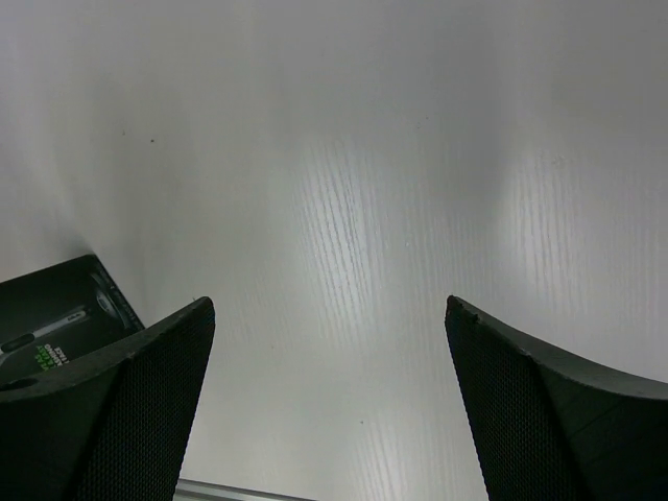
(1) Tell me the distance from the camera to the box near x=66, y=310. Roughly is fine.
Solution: Judging by eye, the box is 0.34 meters from the camera.
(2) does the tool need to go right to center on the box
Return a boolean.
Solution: false
